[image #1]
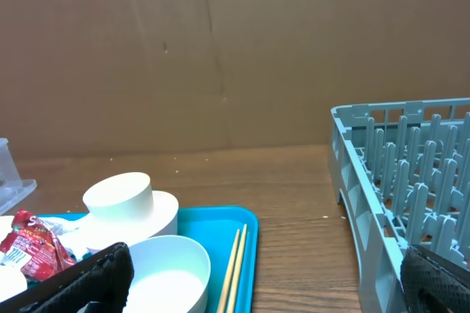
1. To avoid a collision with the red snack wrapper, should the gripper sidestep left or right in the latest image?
right
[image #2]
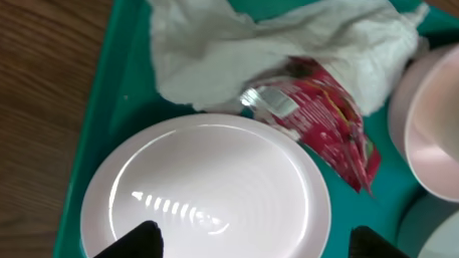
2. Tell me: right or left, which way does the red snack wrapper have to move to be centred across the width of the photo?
left
